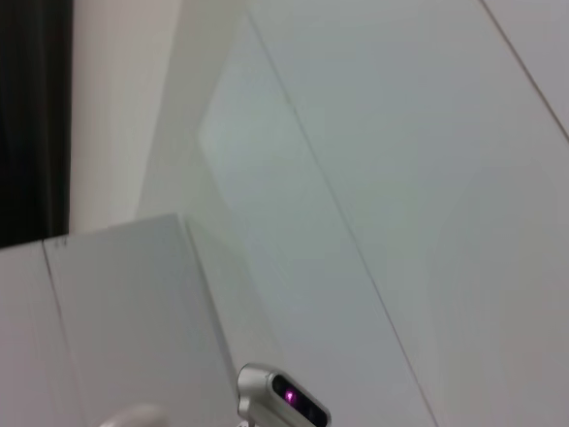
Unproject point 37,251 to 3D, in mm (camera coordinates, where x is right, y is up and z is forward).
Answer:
(-613, -95, 1488)

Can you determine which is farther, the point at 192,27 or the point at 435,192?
the point at 192,27

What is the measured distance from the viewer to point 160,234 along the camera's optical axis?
1557mm

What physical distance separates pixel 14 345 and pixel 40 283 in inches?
6.10

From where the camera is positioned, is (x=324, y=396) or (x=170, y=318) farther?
(x=170, y=318)

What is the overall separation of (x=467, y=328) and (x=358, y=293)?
20.5 centimetres

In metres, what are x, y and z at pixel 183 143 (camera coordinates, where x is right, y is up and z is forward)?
(-0.230, 0.160, 1.346)

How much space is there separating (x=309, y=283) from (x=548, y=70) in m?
0.533

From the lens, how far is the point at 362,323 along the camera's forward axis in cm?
80.2

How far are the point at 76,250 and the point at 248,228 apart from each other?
0.608m

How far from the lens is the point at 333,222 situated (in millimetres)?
817

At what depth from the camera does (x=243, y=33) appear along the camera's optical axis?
946mm

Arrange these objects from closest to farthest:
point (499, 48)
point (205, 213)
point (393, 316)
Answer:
point (499, 48)
point (393, 316)
point (205, 213)

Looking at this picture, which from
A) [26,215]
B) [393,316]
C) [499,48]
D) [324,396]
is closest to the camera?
[499,48]

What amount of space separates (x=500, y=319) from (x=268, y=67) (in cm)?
51.6

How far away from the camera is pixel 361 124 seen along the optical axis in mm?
712

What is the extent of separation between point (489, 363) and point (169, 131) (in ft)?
3.336

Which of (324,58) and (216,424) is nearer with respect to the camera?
(324,58)

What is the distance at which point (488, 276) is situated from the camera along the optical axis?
0.575m

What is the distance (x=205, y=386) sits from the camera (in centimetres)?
141.8

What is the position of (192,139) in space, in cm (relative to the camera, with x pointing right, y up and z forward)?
(-20.0, 16.2, 128.4)

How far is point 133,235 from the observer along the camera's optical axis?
60.89 inches

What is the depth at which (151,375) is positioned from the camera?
55.72 inches
